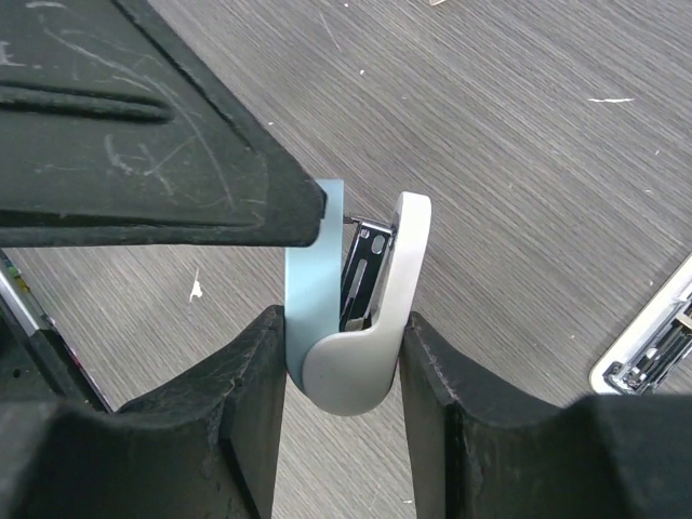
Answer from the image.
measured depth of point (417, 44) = 31.8cm
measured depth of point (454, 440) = 6.6cm
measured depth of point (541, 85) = 29.3cm
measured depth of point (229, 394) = 8.0cm
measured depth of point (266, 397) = 10.4cm
